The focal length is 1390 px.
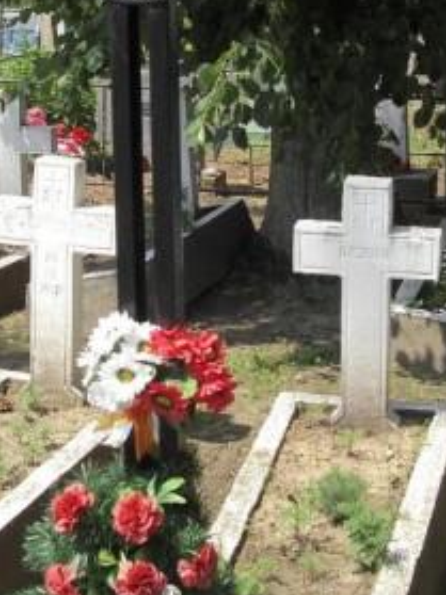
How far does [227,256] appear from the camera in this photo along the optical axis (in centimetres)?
729

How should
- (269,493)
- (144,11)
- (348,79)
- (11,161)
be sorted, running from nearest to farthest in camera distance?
(144,11), (269,493), (11,161), (348,79)

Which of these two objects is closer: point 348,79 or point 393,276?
point 393,276

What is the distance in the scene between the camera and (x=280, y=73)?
520 cm

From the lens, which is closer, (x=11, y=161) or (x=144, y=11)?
(x=144, y=11)

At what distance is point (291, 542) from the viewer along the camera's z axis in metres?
3.90

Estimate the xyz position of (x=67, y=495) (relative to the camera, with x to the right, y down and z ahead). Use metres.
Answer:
(-0.30, 0.38, 2.64)

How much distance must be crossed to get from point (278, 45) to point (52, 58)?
0.88 meters

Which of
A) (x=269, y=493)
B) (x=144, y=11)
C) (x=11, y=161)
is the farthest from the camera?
(x=11, y=161)

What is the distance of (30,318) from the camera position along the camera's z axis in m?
4.89

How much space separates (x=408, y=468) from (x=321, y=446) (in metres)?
0.31

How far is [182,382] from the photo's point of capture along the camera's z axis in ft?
8.48

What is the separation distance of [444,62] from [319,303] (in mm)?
1224

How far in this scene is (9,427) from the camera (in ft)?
15.0

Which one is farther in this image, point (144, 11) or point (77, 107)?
point (77, 107)

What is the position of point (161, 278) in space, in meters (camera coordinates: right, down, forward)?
(-0.12, -0.04, 2.74)

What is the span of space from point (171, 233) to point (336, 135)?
3383mm

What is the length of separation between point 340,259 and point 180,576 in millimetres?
1883

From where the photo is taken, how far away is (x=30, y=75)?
5306 mm

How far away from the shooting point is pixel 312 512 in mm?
4015

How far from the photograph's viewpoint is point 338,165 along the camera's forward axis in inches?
247

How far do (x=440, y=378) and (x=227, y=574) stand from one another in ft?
7.76

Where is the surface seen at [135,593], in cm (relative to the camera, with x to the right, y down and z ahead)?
(-16, 55, 260)
